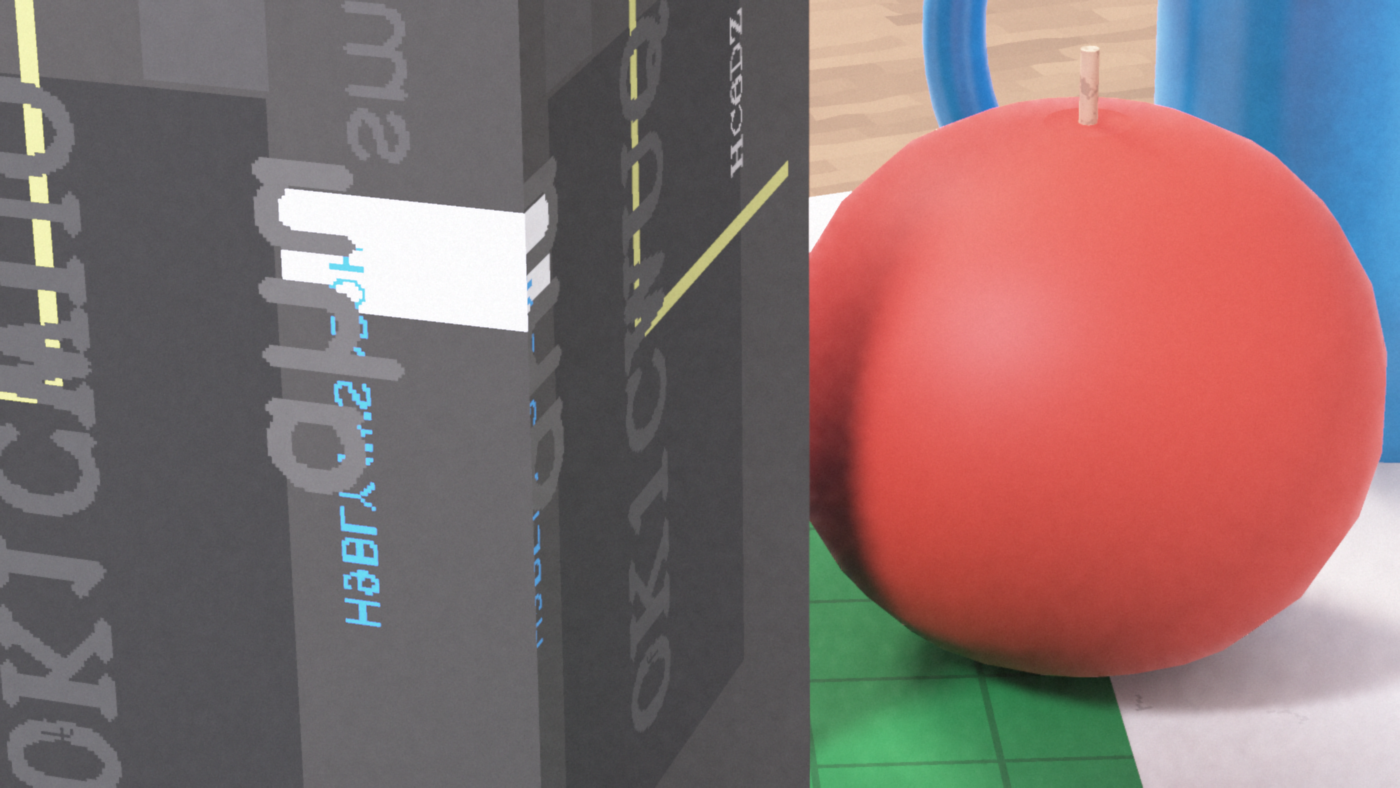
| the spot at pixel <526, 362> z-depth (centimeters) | 28.5 |
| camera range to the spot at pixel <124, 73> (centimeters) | 28.6 |
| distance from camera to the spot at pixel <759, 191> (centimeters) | 33.5 |
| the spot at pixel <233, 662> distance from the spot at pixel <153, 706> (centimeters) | 0.8 |
